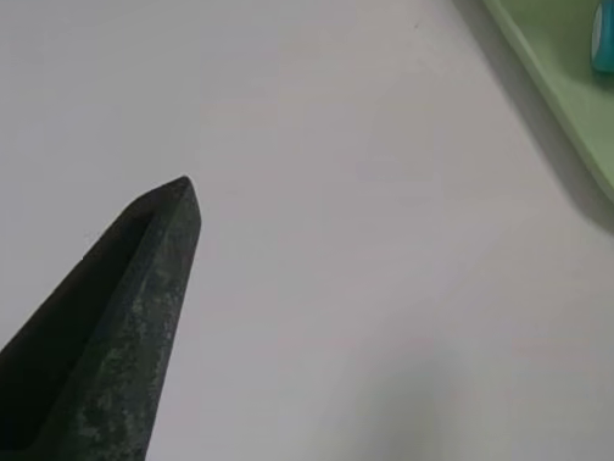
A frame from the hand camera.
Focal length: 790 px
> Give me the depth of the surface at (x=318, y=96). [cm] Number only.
27.0
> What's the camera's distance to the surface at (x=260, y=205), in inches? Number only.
10.1
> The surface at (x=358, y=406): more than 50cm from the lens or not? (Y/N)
N.
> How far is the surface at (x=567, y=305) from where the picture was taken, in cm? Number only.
22.6
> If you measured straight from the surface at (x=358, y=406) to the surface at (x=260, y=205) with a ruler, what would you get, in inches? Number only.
2.8
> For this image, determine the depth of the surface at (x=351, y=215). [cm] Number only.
25.0
